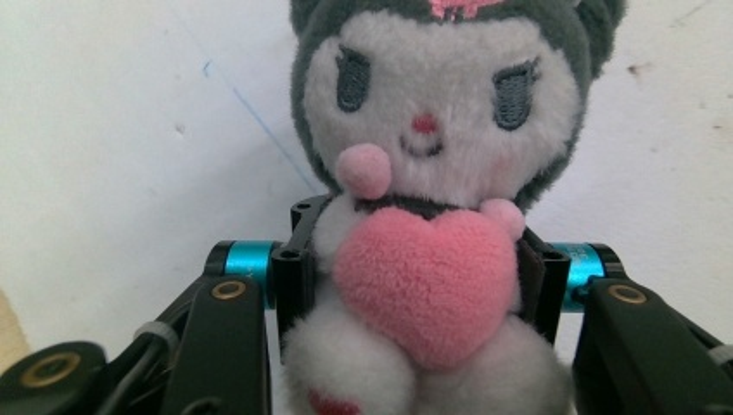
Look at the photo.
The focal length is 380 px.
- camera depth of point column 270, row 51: 18.8 cm
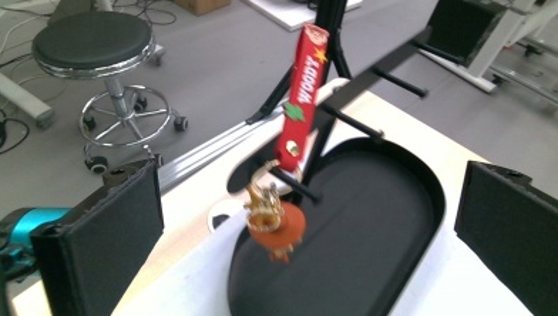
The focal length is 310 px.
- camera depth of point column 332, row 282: 31.7 cm
